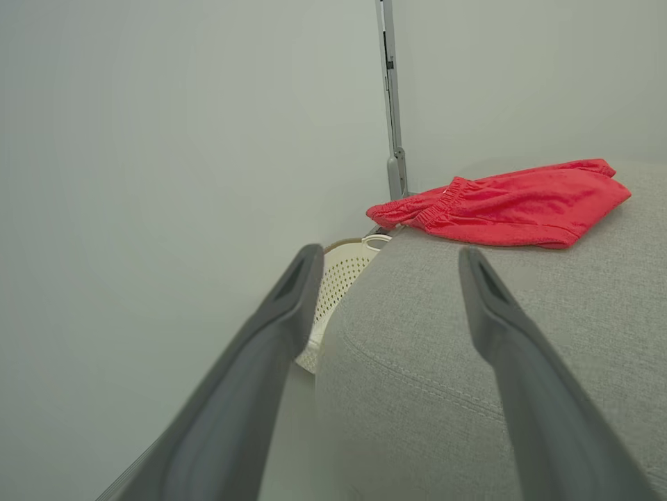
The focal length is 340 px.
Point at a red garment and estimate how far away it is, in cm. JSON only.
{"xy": [513, 205], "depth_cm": 37.4}
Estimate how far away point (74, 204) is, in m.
0.37
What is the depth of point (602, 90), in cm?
76.8
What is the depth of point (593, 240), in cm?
34.0
